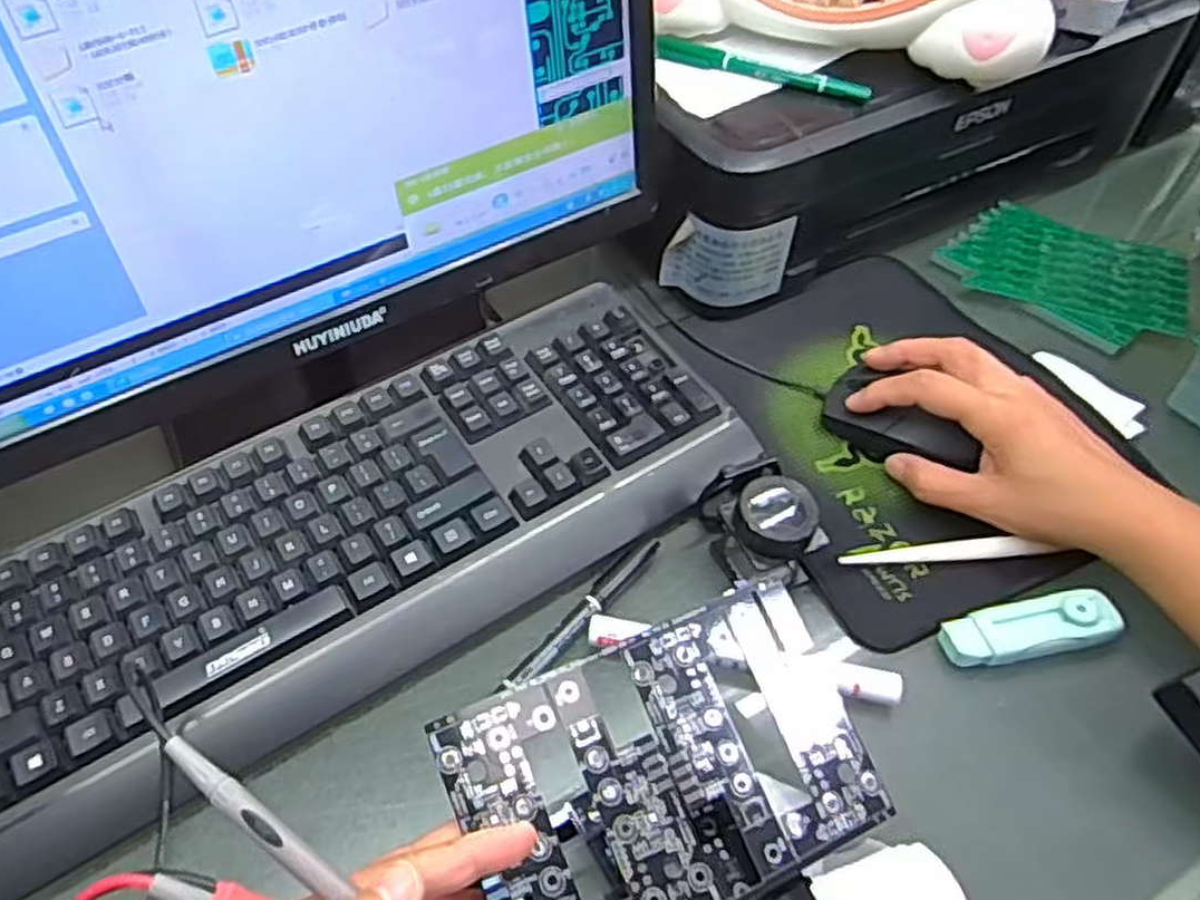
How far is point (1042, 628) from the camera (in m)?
0.401
